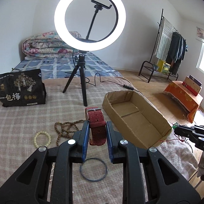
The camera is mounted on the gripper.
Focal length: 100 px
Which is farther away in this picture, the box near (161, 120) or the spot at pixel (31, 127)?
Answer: The box near (161, 120).
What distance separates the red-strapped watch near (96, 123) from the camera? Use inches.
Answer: Roughly 4.4 in.
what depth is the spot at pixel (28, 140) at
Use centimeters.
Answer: Roughly 20.9 cm.
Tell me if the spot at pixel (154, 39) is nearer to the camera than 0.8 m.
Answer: No.
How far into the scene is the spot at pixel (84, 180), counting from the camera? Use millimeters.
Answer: Roughly 174 mm.
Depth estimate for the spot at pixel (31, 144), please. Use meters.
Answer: Roughly 0.205 m.
